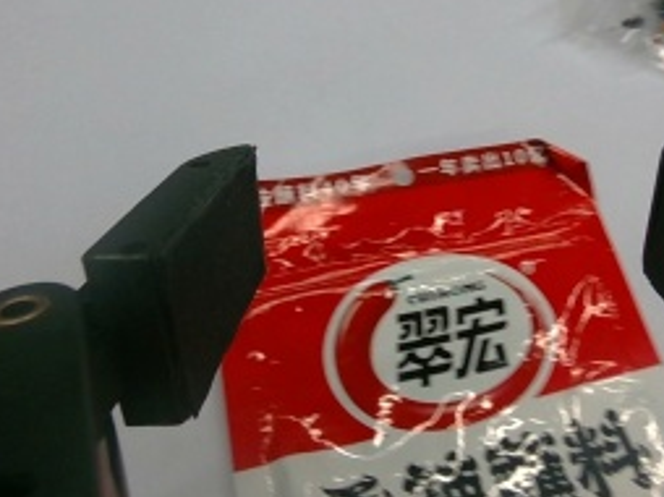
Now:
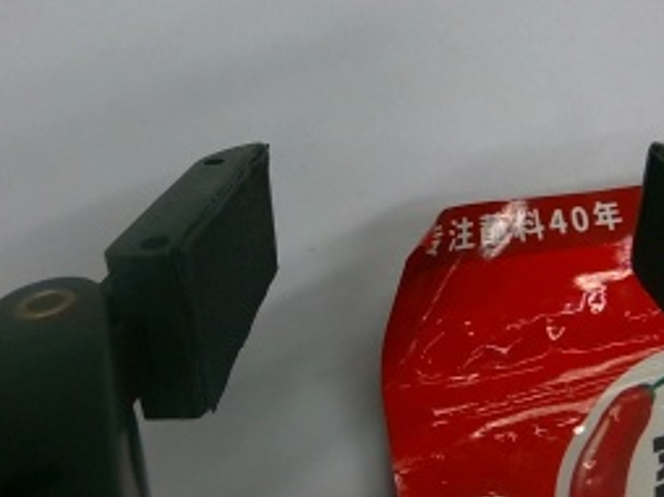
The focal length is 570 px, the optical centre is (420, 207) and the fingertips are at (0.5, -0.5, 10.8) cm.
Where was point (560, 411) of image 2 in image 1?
[324, 295]
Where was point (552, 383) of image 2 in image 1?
[320, 278]
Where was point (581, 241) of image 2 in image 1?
[351, 196]
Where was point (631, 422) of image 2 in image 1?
[378, 304]
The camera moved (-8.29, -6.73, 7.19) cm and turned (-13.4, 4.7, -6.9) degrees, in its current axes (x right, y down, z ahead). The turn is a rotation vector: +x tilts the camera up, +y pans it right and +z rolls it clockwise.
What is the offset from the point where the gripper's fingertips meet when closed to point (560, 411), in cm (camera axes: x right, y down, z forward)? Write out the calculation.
In image 1: (324, 295)
Lens distortion: small
Without the rotation = (324, 295) rotated by (13.4, -4.7, 6.9) degrees = (274, 146)
Parallax in x = 274 - 560 = -286 px
Pixels from centre = 274 - 420 = -146 px
Depth = (focal length × move right - pixels from centre × move ahead) / parallax = (570 × (-8.29) - (-146) × 7.19) / (-286) = (-4725.3 - (-1049.74)) / (-286) = -3675.56 / (-286) = 12.9 cm
Right of the camera = (x - centre x) × depth / focal length = (560 - 420) × 12.9 / 570 = 3.2 cm
Down from the camera = (y - centre y) × depth / focal length = (411 - 207) × 12.9 / 570 = 4.6 cm
From the fingertips = (right, down, depth) - fingertips = (3.2, 4.6, 12.9) - (0.5, -0.5, 10.8) = (2.7, 5.1, 2.1) cm
Between the fingers? no
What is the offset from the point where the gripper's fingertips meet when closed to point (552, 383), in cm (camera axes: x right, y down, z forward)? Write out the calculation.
In image 1: (320, 278)
Lens distortion: small
Without the rotation = (320, 278) rotated by (13.4, -4.7, 6.9) degrees = (271, 129)
Parallax in x = 271 - 552 = -281 px
Pixels from centre = 271 - 420 = -149 px
Depth = (focal length × move right - pixels from centre × move ahead) / parallax = (570 × (-8.29) - (-149) × 7.19) / (-281) = (-4725.3 - (-1071.31)) / (-281) = -3653.99 / (-281) = 13.0 cm
Right of the camera = (x - centre x) × depth / focal length = (552 - 420) × 13.0 / 570 = 3.0 cm
Down from the camera = (y - centre y) × depth / focal length = (383 - 207) × 13.0 / 570 = 4.0 cm
From the fingertips = (right, down, depth) - fingertips = (3.0, 4.0, 13.0) - (0.5, -0.5, 10.8) = (2.5, 4.5, 2.2) cm
Between the fingers? no
